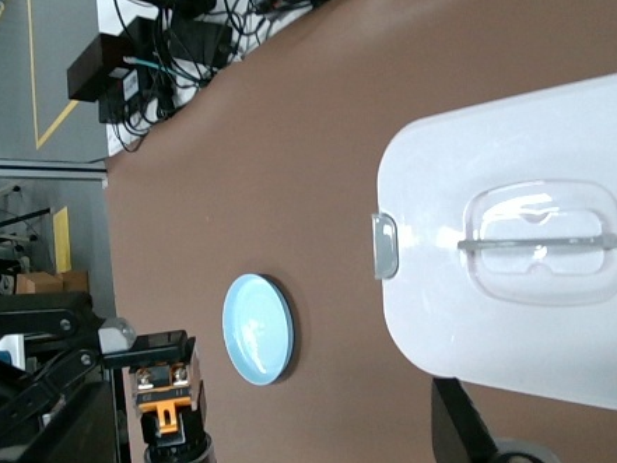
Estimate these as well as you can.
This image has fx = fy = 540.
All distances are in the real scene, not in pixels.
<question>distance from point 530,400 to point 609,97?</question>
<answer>34.7cm.</answer>
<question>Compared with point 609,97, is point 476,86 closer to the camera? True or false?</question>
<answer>False.</answer>
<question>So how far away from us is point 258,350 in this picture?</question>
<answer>93.5cm.</answer>
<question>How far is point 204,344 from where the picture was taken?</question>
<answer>108.3cm.</answer>
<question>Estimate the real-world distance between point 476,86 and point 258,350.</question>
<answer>56.0cm.</answer>
